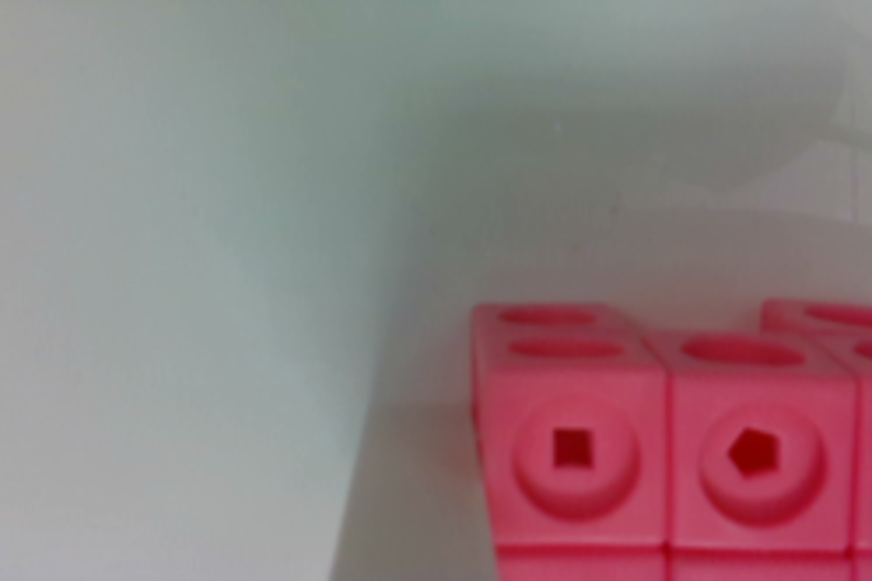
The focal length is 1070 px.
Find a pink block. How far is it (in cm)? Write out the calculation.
Position in the image: (761, 404)
Edges: (751, 337), (751, 547)
Size in pixels = 547 - 337 = 210 px
Physical size: about 2.4 cm
Depth = focal length * physical size / size in pixels = 1070 * 2.4 / 210 = 12.2 cm
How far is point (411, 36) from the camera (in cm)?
14.7
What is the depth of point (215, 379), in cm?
14.8
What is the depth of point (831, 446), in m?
0.116
